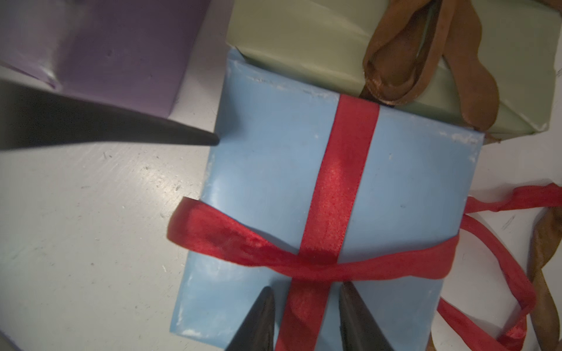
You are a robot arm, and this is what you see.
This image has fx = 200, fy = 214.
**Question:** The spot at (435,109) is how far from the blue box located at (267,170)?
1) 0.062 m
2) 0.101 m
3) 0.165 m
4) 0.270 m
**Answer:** 2

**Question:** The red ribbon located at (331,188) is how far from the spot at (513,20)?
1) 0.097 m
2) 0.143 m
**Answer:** 2

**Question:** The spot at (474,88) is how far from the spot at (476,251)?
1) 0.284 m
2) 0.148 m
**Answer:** 2

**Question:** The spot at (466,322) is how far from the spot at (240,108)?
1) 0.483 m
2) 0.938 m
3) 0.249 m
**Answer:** 3

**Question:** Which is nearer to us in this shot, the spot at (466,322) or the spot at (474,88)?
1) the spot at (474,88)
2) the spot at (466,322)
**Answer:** 1

